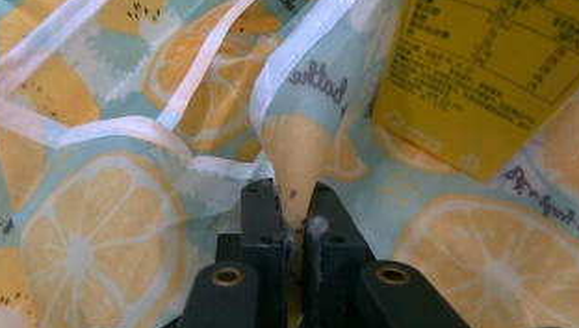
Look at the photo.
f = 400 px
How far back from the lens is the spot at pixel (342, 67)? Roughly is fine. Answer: 8 centimeters
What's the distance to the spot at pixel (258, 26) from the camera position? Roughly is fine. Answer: 14 centimeters
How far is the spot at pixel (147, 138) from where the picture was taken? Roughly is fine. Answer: 9 centimeters
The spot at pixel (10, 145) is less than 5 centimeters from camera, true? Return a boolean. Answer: False
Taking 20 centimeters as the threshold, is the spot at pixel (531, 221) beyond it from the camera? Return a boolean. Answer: False
